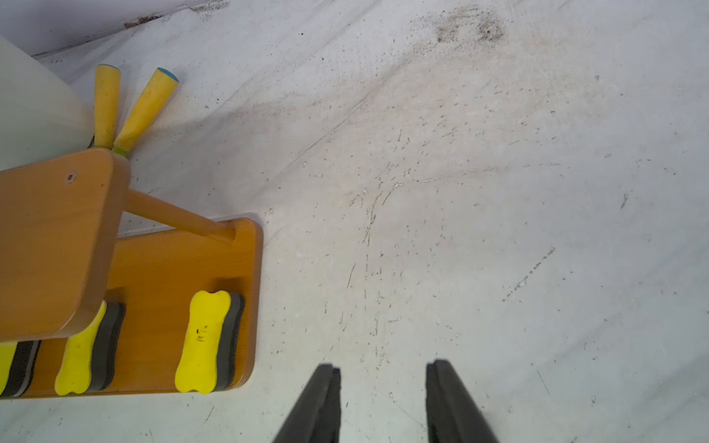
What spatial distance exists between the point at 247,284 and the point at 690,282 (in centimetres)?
33.6

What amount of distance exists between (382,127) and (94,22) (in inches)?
19.40

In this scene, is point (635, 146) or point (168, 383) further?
point (168, 383)

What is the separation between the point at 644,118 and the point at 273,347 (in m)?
0.353

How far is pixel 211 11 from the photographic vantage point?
0.448 m

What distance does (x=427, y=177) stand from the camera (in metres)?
0.284

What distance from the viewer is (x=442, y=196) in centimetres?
27.5

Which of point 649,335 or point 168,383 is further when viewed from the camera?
point 168,383

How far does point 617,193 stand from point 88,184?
352 millimetres

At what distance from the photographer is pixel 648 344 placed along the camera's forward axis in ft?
0.670

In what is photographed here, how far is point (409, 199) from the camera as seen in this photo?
28.4 centimetres

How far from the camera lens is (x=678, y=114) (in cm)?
23.0

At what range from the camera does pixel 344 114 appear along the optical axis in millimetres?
331

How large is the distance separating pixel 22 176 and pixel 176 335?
0.529 ft

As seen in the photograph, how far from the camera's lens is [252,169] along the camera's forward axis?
13.71 inches

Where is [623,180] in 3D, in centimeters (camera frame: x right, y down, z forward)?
(20.8, -3.0, 23.2)

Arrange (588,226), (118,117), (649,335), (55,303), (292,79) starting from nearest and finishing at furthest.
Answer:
(55,303), (649,335), (588,226), (292,79), (118,117)

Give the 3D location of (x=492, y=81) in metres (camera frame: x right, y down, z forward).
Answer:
(0.131, -0.124, 0.288)

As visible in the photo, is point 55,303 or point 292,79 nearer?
point 55,303

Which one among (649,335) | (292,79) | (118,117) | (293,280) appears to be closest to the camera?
(649,335)

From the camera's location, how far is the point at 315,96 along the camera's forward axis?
13.74 inches

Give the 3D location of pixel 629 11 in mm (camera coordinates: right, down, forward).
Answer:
(252, -178, 263)

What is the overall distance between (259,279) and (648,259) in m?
0.309
